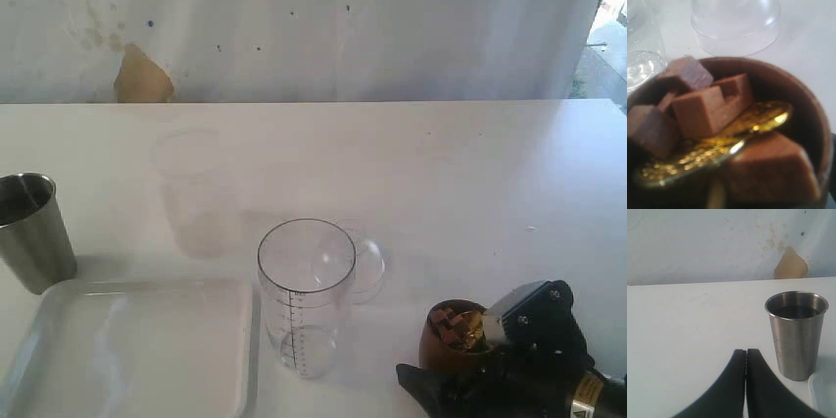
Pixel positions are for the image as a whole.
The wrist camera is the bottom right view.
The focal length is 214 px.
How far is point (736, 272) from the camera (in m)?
0.792
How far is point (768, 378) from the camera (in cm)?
8.5
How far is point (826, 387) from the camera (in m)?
0.326
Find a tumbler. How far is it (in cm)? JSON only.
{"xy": [796, 335], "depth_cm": 29.3}
